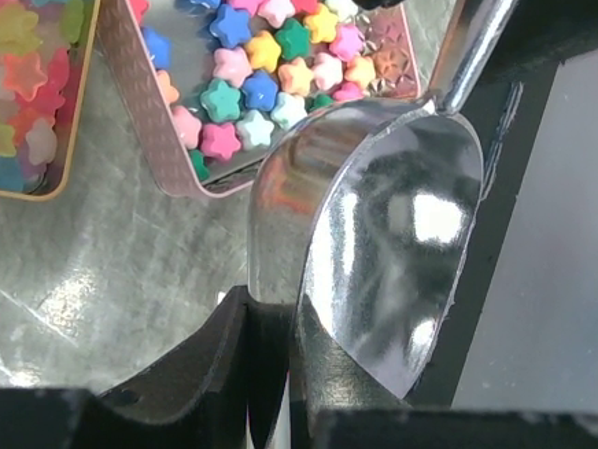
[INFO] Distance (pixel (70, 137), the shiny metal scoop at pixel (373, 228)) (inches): 5.8
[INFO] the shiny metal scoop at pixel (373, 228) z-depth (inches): 5.6
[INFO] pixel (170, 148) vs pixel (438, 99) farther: pixel (170, 148)
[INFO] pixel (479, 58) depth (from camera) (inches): 3.9
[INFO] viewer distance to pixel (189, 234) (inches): 12.4
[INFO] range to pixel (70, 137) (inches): 8.9
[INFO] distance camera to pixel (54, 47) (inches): 9.7
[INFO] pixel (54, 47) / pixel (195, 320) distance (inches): 6.5
